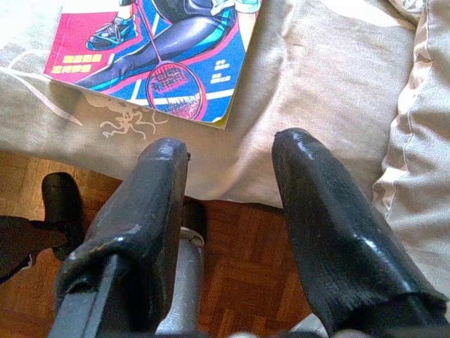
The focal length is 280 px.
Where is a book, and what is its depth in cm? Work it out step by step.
Pixel: (169, 56)
Opposite edges: (62, 12), (242, 65)
Size in the image = √((242 - 62)² + (65 - 12)²) = 188 px
Actual size ≈ 15.1 cm
Distance from the camera = focal length · actual size / size in the image = 280 · 15.1 / 188 = 22.5 cm
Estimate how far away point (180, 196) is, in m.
0.083
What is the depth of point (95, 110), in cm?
23.7
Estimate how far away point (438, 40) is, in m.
0.188
